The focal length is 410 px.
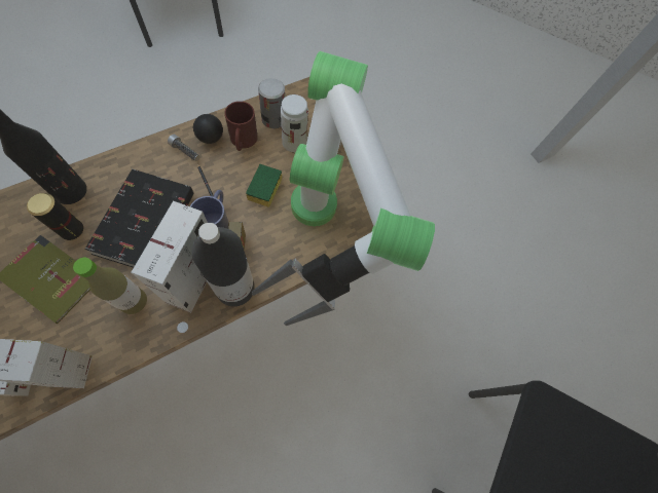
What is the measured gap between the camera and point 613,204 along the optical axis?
2.009 metres

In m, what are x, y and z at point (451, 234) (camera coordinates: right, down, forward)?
(0.568, -0.055, 1.876)

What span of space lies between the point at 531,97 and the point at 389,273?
1356mm

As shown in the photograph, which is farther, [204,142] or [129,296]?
[204,142]

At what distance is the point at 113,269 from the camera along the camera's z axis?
771mm

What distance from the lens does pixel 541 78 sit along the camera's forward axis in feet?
7.555

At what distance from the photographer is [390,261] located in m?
0.687

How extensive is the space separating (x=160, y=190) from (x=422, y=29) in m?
2.047

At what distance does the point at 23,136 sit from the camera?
2.575 ft

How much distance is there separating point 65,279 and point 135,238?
0.171 meters

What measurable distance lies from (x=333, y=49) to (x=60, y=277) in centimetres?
190.3

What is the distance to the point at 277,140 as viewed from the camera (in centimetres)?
109.3

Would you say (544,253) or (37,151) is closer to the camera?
(37,151)

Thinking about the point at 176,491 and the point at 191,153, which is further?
the point at 176,491

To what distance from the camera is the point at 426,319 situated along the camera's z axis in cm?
171.1

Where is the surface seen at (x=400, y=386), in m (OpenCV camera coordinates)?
(0.282, 0.553, 1.599)

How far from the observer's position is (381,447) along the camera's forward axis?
1.511m
